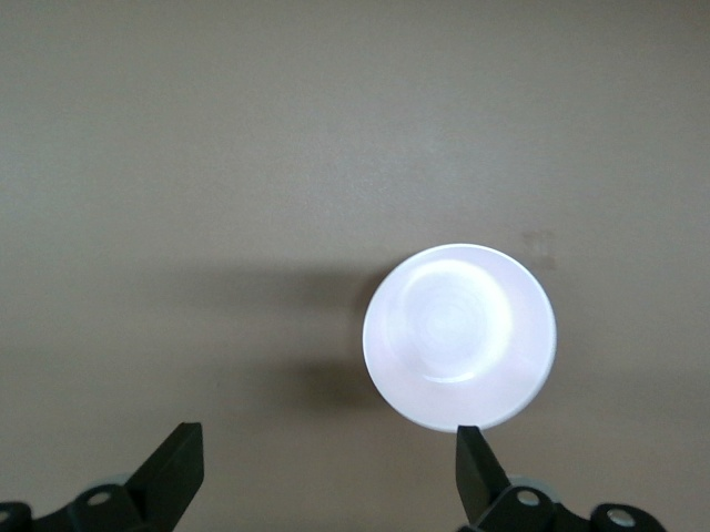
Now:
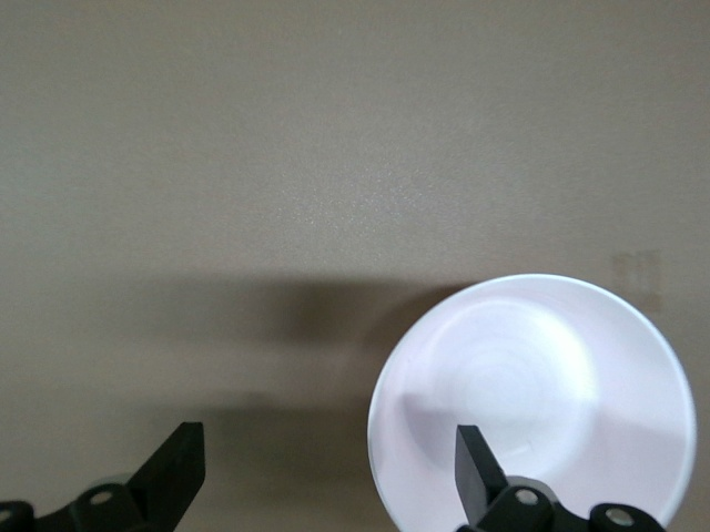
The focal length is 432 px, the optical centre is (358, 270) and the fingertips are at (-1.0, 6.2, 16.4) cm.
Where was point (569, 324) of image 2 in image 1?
[493, 278]
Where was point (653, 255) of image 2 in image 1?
[551, 232]
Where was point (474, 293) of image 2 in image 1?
[429, 255]
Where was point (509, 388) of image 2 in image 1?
[455, 319]
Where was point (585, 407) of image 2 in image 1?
[503, 331]
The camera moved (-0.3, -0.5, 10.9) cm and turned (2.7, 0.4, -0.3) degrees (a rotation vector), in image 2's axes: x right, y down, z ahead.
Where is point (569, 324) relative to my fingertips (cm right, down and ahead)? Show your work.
In image 1: (493, 278)
Lens distortion: small
Without the rotation = (493, 278) rotated by (-2.7, -0.4, 0.3) degrees = (490, 299)
Disparity in x = 490 − 569 = -79 px
Pixels from centre = 490 − 358 = 132 px
Depth = (focal length × move right − pixels from centre × move ahead) / disparity = (432 × (-0.3) − 132 × 10.9) / (-79) = (-129.6 − 1438.8) / (-79) = -1568.4 / (-79) = 19.9 cm
Right of the camera = (x − centre x) × depth / focal length = (569 − 358) × 19.9 / 432 = 9.7 cm
Down from the camera = (y − centre y) × depth / focal length = (324 − 270) × 19.9 / 432 = 2.5 cm
Offset = (right, down, depth) − fingertips = (9.7, 2.5, 19.9) − (-1.0, 6.2, 16.4) = (10.7, -3.7, 3.5) cm
Would the fingertips close on that exact spot? no
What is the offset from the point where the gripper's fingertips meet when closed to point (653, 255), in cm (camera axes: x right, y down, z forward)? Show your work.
In image 1: (551, 232)
Lens distortion: small
Without the rotation = (551, 232) rotated by (-2.7, -0.4, 0.3) degrees = (547, 254)
Disparity in x = 547 − 653 = -106 px
Pixels from centre = 547 − 358 = 189 px
Depth = (focal length × move right − pixels from centre × move ahead) / disparity = (432 × (-0.3) − 189 × 10.9) / (-106) = (-129.6 − 2060.1) / (-106) = -2189.7 / (-106) = 20.7 cm
Right of the camera ≈ 14.4 cm
Down from the camera ≈ -0.7 cm
Offset = (right, down, depth) − fingertips = (14.4, -0.7, 20.7) − (-1.0, 6.2, 16.4) = (15.4, -6.9, 4.3) cm
Would the fingertips close on that exact spot? no
